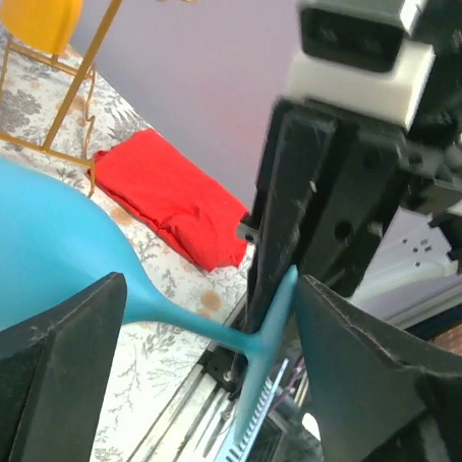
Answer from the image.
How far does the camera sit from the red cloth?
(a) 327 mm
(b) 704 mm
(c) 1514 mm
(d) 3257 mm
b
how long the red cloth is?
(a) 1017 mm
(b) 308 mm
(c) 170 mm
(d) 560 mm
b
